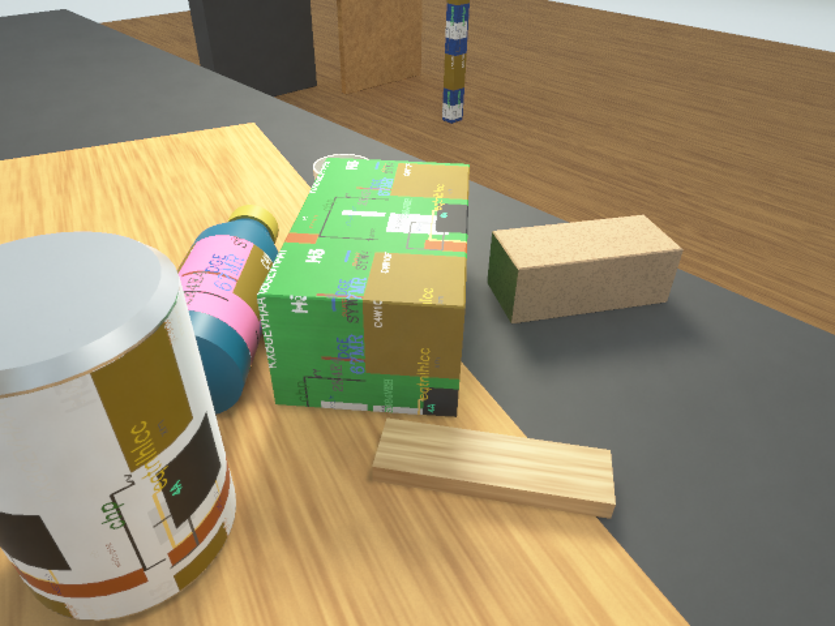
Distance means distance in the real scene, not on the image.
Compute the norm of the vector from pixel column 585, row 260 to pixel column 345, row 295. around 6 inches
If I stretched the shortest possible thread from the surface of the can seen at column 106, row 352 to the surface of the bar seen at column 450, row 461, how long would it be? around 2 inches
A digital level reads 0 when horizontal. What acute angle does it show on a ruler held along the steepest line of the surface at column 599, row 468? around 0°
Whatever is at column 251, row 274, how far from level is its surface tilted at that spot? around 48°
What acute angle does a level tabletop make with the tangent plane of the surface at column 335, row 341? around 90°
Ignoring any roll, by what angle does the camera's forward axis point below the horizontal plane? around 37°
